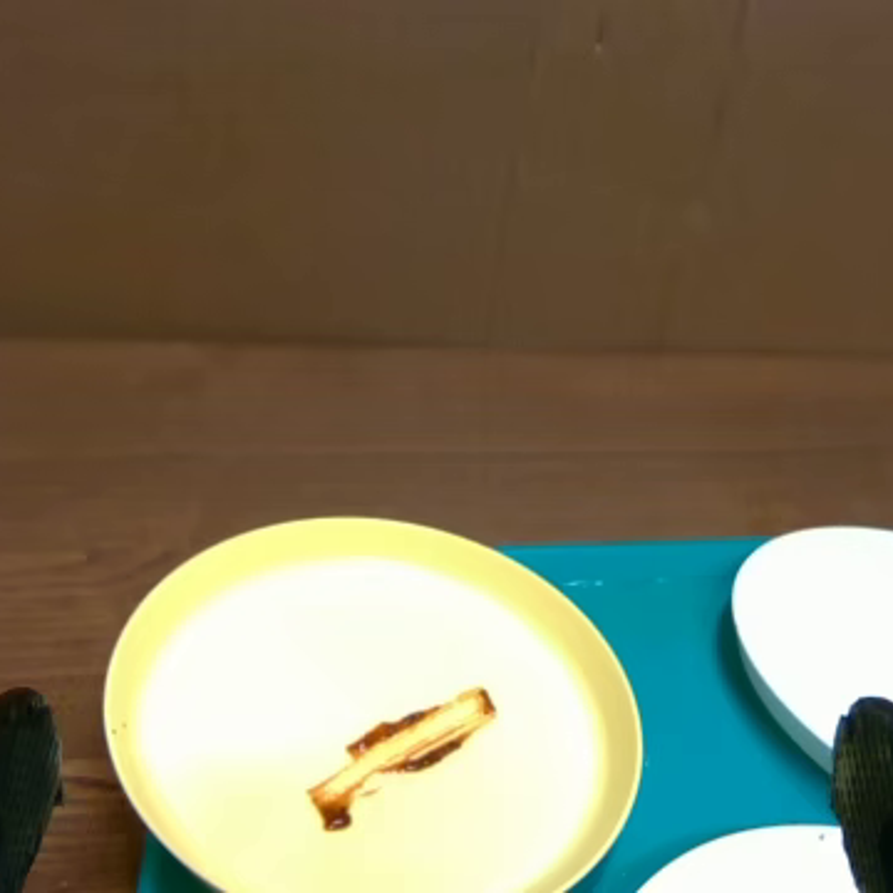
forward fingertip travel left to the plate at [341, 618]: 19.5 cm
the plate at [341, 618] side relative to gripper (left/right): Left
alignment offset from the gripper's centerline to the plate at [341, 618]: 4.3 cm to the left / 13.6 cm down
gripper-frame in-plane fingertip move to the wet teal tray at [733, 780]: 10.5 cm to the right / 16.6 cm down
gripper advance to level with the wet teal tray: 14.0 cm
